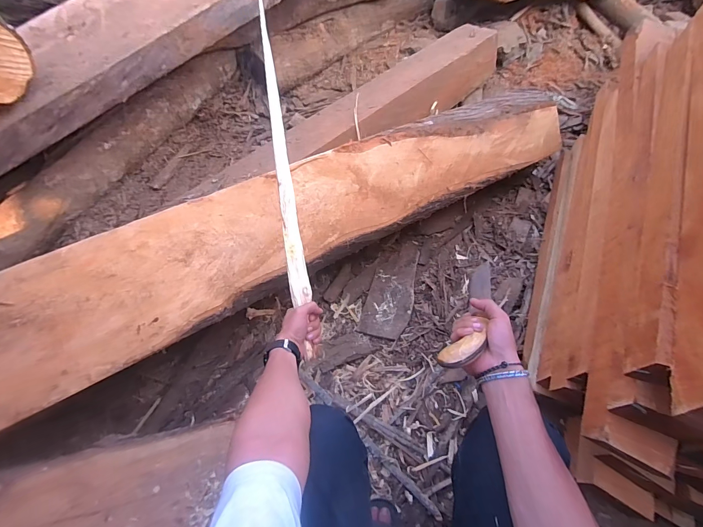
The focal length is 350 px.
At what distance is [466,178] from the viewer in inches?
42.60

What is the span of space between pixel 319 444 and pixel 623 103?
1206 millimetres

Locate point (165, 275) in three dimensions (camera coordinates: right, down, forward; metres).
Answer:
(-0.412, 0.029, 0.790)

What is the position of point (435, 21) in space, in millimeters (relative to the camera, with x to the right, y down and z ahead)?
(438, -1247, 1818)

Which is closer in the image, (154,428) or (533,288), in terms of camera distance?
(154,428)

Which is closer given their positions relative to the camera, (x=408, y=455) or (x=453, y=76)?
(x=408, y=455)

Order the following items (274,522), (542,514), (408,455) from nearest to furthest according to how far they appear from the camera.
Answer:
(274,522) < (542,514) < (408,455)

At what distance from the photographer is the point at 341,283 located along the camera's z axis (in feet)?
3.833

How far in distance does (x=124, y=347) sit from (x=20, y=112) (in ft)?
2.142

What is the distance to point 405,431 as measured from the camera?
3.034 ft

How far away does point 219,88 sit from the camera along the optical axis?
1483 mm

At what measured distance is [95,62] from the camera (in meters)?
0.979

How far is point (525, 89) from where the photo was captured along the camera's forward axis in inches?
48.95

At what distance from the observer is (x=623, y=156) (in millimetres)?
851

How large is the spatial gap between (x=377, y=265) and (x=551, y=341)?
576 millimetres

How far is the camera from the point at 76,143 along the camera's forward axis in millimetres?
1265

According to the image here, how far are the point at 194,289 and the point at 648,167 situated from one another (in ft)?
3.375

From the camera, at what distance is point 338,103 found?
1.372 meters

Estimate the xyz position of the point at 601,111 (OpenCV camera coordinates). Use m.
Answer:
(0.815, -0.492, 1.112)

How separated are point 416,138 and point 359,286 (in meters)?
0.490

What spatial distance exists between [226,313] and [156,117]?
91.8cm

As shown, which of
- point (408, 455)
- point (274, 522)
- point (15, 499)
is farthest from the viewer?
point (408, 455)

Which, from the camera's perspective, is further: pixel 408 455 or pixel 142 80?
pixel 142 80
